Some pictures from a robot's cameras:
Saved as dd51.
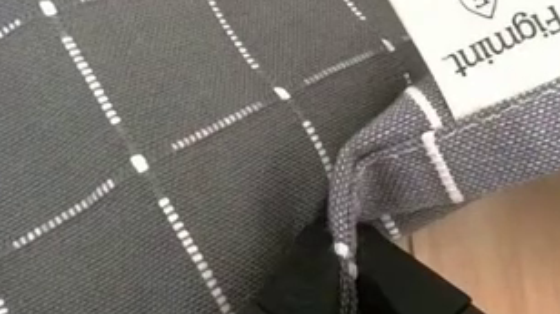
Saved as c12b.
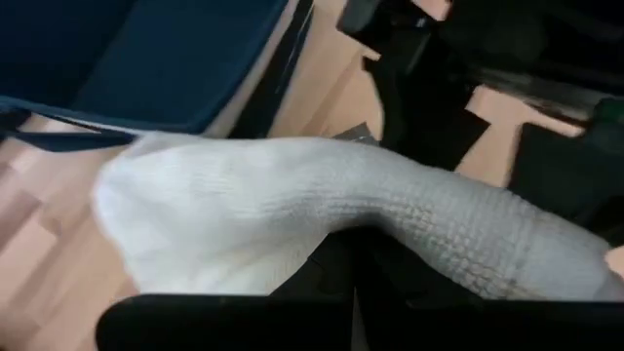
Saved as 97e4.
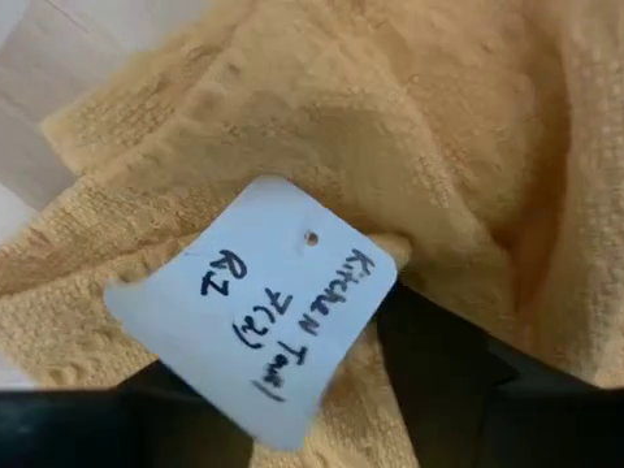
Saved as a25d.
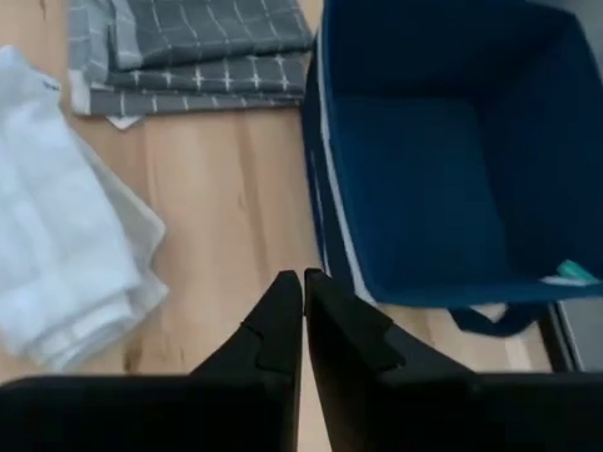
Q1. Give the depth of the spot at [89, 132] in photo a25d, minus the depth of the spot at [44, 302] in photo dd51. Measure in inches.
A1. 10.5 inches

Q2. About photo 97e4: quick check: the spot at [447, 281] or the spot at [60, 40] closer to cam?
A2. The spot at [60, 40]

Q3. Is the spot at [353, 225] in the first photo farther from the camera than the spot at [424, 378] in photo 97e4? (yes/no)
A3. Yes

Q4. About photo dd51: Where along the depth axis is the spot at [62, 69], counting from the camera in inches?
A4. 5.1 inches

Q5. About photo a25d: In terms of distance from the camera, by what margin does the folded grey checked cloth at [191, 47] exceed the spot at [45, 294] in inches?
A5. 4.6 inches

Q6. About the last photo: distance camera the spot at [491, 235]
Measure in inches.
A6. 19.9 inches

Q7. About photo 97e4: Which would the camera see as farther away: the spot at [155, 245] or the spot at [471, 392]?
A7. The spot at [155, 245]

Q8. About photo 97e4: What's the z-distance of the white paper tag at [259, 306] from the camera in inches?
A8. 3.1 inches

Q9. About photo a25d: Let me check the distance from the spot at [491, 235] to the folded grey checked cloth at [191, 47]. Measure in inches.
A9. 15.9 inches

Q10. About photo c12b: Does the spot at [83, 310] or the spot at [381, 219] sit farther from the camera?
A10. The spot at [83, 310]

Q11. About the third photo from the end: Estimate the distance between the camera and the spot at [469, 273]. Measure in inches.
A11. 2.9 inches

